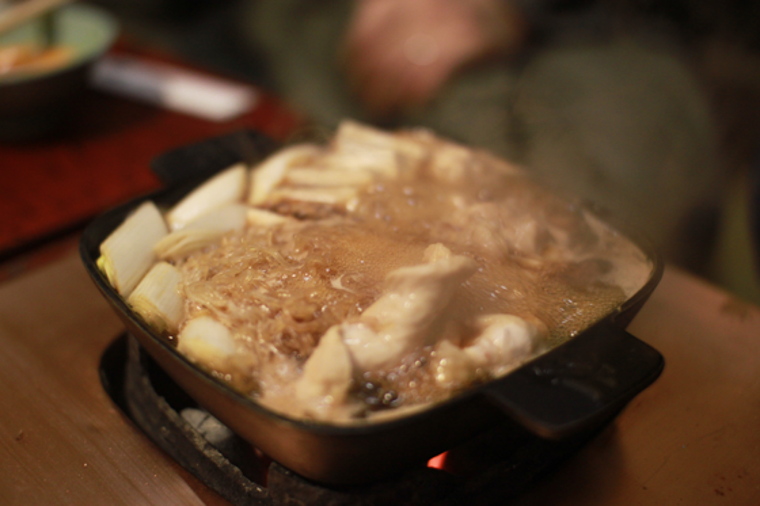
Along the viewing direction, how far away is the cooked chicken piece at (407, 311) (metres)? Roughly is fine. Digits only. -> 0.32
what depth is the cast iron pan at
In metres, please. Roughly is fine. Digits only. -> 0.30
what depth is the pan handle at (578, 381) at
In metres, please. Roughly is fine. Digits only. -> 0.30
Guess how far the food in pot is from the lens. In metres, please. Roughly is fine. Digits only. -> 0.36
Which one is more distant from the lens: point (439, 346) or point (151, 380)? -> point (151, 380)
What is the depth value of point (308, 327) (metres)? Roughly is fine. Digits only. -> 0.33
Judging from the image, how far is the cooked chicken piece at (407, 311) from the pan handle at (578, 381) (metres)? Roughly is fine. Digits only. -> 0.08
distance from camera to point (247, 281) (metres)? Roughly is fine. Digits only. -> 0.36
